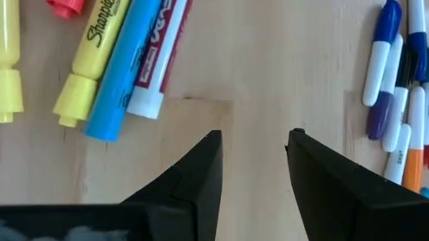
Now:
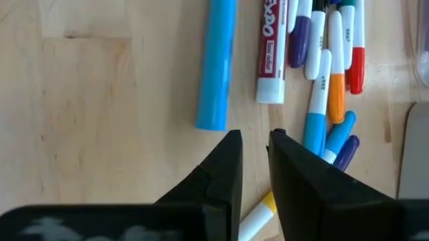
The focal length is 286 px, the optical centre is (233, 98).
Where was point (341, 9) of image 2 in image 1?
[425, 86]
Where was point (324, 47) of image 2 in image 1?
[404, 121]
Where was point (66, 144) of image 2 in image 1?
hidden
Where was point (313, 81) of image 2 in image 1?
[389, 154]
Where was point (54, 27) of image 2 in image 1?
[177, 89]
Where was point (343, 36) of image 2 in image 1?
[425, 113]
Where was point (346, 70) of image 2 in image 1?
[425, 146]
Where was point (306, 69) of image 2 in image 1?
[383, 142]
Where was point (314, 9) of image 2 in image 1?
[397, 85]
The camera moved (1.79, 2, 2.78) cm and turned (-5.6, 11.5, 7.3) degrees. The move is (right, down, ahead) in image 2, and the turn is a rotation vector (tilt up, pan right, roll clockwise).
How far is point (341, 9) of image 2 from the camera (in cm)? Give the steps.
Match in image 1: (425, 86)
Lens distortion: small
Corrected for the turn = (425, 86) rotated by (5.6, -11.5, -7.3) degrees = (348, 42)
Shift in y = 42 - 9 = 33 px
Pixels from centre = 42 - 98 = -56 px
Depth = (focal length * move down - pixels from centre * move ahead) / shift = (286 * 2 - (-56) * 2.78) / 33 = (572 - (-155.68)) / 33 = 727.68 / 33 = 22.1 cm
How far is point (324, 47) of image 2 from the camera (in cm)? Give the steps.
Match in image 1: (404, 121)
Lens distortion: small
Corrected for the turn = (404, 121) rotated by (5.6, -11.5, -7.3) degrees = (333, 76)
Shift in y = 76 - 47 = 29 px
Pixels from centre = 76 - 98 = -22 px
Depth = (focal length * move down - pixels from centre * move ahead) / shift = (286 * 2 - (-22) * 2.78) / 29 = (572 - (-61.16)) / 29 = 633.16 / 29 = 21.8 cm
